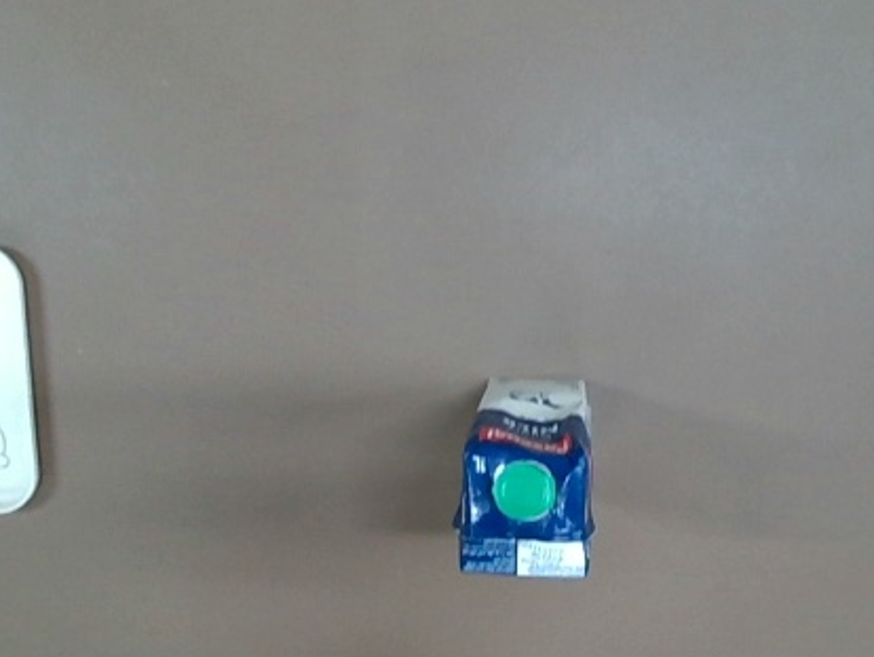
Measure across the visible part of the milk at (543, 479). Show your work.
Real size ≈ 7.1 cm
Edges: (463, 479), (590, 479)
Apparent size = 590 − 463 = 127 px
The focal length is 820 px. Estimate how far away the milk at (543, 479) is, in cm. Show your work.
Distance from the camera = focal length × real size / apparent size = 820 × 7.1 / 127 = 45.8 cm
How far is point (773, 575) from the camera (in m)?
0.659
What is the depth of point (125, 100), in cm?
63.2
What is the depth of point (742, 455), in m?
0.646
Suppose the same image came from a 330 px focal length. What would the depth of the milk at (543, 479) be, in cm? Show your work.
Distance from the camera = focal length × real size / apparent size = 330 × 7.1 / 127 = 18.4 cm
